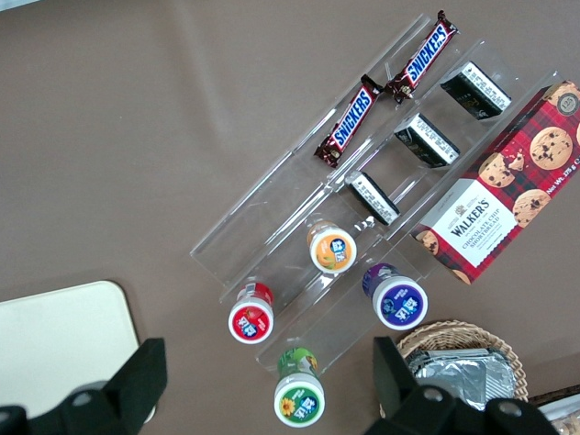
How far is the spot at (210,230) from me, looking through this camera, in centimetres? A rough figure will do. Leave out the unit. 57
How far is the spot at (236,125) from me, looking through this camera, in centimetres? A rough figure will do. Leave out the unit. 55
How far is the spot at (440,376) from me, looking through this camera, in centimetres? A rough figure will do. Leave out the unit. 54
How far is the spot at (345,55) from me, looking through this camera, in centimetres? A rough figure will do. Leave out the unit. 55
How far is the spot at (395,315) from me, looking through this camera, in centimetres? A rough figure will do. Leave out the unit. 38
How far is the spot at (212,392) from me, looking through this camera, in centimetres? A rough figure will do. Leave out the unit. 60
